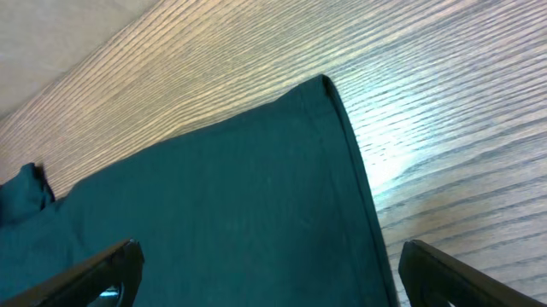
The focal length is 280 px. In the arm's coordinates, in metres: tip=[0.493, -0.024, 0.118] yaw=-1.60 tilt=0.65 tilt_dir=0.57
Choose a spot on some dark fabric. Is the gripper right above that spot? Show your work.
Dark fabric: at (240, 200)
Going straight down, the gripper lands at: (336, 213)
Error right in the picture: about -0.082 m
Error up in the picture: about 0.007 m
Picture right, in the arm's axes = (cos(yaw), sin(yaw)) = (cos(-1.60), sin(-1.60)) = (-0.029, -1.000)
Picture up, in the arm's axes = (-sin(yaw), cos(yaw)) = (1.000, -0.029)
Move = error right * picture right + error up * picture up = -0.082 * (-0.029, -1.000) + 0.007 * (1.000, -0.029) = (0.009, 0.082) m
Goal = tip + move = (0.493, -0.024) + (0.009, 0.082) = (0.502, 0.058) m
Length of the move = sqrt(0.009^2 + 0.082^2) = 0.082 m
Lined up (within 0.02 m)? 0.082 >= 0.02, so no
